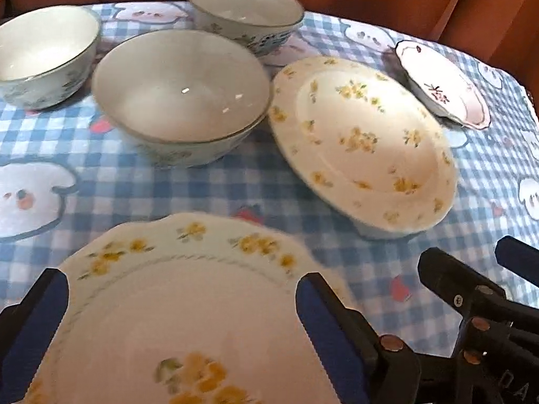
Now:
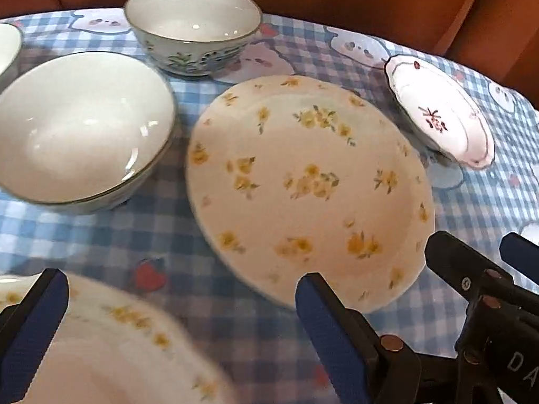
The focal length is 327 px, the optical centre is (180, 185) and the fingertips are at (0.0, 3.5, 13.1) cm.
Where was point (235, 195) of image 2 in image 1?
[310, 146]
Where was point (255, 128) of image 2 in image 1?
[310, 97]
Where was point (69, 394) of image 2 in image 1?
[199, 337]
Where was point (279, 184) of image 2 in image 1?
[335, 141]
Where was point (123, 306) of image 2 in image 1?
[249, 235]
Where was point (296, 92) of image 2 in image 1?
[335, 70]
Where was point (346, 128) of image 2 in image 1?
[375, 98]
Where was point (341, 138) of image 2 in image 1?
[373, 106]
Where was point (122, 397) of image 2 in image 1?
[255, 328]
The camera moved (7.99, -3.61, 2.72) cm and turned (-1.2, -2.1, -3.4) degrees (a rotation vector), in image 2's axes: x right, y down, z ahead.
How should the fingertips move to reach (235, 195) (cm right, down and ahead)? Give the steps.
Same point in image 1: (310, 146)
Lens distortion: too large to triangulate
Estimated depth ~ 21.6 cm
Right of the camera = (x - centre x) * depth / focal length = (235 - 180) * 21.6 / 327 = 3.6 cm
Down from the camera = (y - centre y) * depth / focal length = (195 - 185) * 21.6 / 327 = 0.7 cm
From the fingertips = (right, down, depth) - fingertips = (3.6, 0.7, 21.6) - (0.0, 3.5, 13.1) = (3.6, -2.8, 8.5) cm
Would closing now pinch that exact spot? no
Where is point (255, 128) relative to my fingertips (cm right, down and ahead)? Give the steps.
Same point in image 1: (310, 97)
Lens distortion: too large to triangulate
Estimated depth ~ 25.5 cm
Right of the camera ~ 6.1 cm
Down from the camera ~ -4.6 cm
From the fingertips = (right, down, depth) - fingertips = (6.1, -4.6, 25.5) - (0.0, 3.5, 13.1) = (6.1, -8.1, 12.4) cm
Would closing now pinch that exact spot? no
